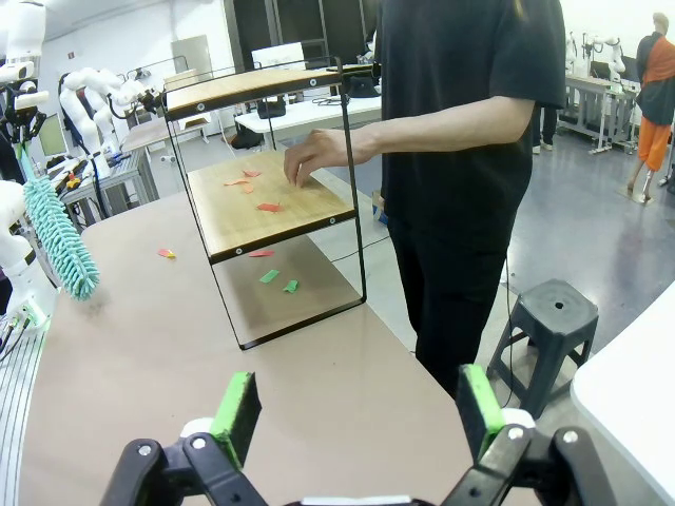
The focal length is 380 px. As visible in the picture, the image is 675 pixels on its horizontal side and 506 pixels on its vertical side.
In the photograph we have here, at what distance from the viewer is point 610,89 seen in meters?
3.182

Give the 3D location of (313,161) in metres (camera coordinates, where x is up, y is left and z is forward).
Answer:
(0.157, 0.038, 0.575)

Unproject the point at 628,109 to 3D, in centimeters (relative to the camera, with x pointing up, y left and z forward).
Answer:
(190.3, -357.9, 343.2)

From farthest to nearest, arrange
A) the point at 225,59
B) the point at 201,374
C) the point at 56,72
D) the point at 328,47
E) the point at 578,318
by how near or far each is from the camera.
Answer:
the point at 328,47
the point at 225,59
the point at 56,72
the point at 578,318
the point at 201,374

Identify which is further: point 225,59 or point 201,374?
point 225,59

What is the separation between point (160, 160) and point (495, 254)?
14.483ft

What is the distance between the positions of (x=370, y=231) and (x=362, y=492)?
2269mm

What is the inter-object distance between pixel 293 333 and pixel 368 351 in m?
0.117

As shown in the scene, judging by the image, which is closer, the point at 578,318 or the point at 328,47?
the point at 578,318

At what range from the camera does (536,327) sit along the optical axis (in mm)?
1059

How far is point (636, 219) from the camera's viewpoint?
2250mm

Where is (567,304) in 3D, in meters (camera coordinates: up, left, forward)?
(-0.133, -0.744, 1.073)

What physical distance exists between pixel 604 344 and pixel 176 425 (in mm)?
1755

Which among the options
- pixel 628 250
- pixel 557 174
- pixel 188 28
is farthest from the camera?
pixel 188 28

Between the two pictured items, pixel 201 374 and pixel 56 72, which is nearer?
pixel 201 374

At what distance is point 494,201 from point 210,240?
0.452 metres

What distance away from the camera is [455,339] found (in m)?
0.791

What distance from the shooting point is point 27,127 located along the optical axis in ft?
1.970

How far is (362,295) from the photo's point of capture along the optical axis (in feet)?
1.985

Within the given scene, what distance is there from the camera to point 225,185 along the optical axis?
66.1cm

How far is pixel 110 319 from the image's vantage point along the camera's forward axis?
629 millimetres

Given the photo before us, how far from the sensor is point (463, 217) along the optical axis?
634 millimetres

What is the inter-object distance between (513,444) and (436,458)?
0.321m
